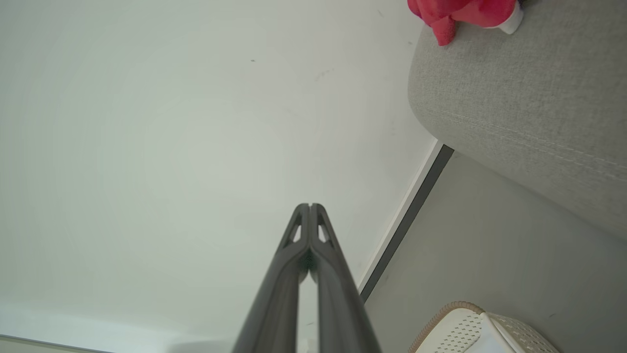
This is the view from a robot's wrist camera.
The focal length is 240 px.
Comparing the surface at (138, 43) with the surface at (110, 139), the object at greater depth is the surface at (110, 139).
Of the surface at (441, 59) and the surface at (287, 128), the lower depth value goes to the surface at (441, 59).
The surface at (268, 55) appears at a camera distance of 0.54 m.
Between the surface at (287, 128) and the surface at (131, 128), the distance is 0.39 m.
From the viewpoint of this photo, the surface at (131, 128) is 0.59 m away.
